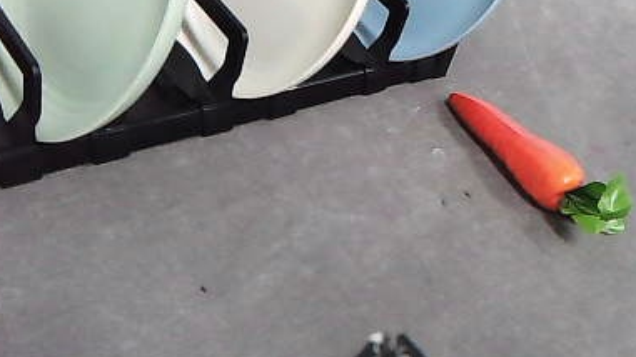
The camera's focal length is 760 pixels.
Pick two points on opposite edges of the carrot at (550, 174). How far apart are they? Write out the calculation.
Actual span ≈ 14.9 cm
Endpoints: (466, 127), (625, 216)
Span in the image = √((625 - 466)² + (216 - 127)²) = 182 px
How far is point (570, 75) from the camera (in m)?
0.734
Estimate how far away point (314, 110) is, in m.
0.583
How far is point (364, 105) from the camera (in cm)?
60.5
